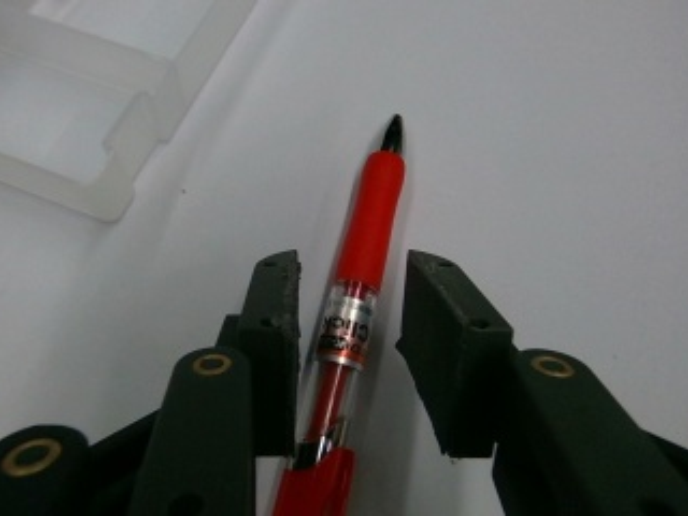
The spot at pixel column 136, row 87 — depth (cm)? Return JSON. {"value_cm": 14.0}
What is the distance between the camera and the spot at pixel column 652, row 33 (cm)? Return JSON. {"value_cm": 17.0}
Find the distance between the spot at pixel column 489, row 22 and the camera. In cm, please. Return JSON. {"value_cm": 16.6}
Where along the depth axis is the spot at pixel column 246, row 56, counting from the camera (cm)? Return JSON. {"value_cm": 15.2}
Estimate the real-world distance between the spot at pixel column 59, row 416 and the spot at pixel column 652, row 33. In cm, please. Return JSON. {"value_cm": 22.0}
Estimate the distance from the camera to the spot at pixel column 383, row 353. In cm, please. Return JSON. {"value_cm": 11.9}
